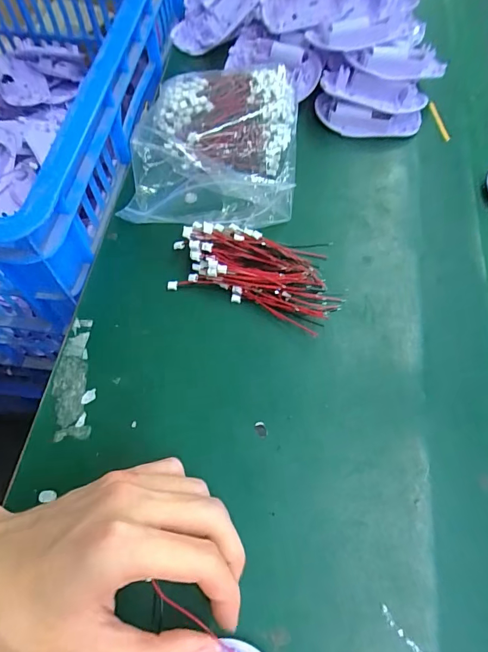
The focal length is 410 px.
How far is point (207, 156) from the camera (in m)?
0.327
